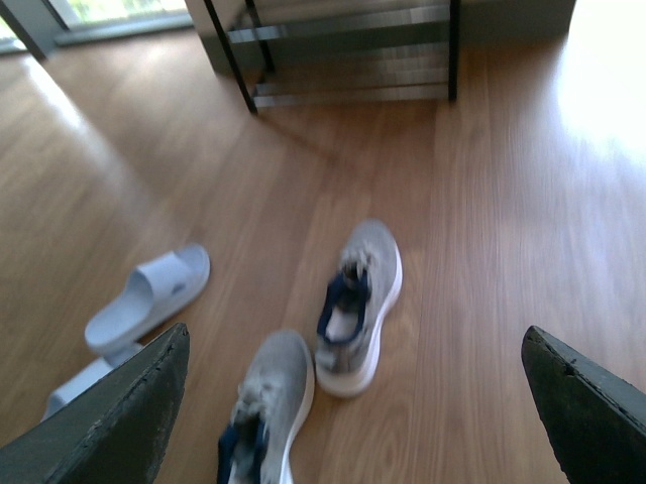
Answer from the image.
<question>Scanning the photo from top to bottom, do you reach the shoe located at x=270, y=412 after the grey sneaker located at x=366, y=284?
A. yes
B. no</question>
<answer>A.</answer>
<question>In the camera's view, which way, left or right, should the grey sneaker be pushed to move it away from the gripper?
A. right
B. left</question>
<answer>A.</answer>
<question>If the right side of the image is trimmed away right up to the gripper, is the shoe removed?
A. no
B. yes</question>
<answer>A.</answer>
